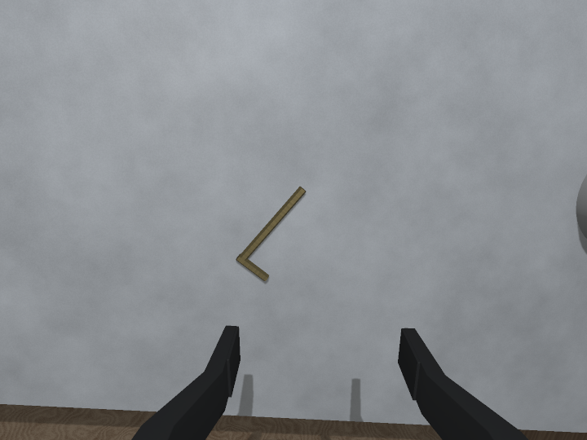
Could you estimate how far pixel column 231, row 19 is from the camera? roughly 21.9 cm
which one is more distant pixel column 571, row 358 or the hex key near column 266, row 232 pixel column 571, row 358
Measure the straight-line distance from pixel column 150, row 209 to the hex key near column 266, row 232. roughly 8.2 cm
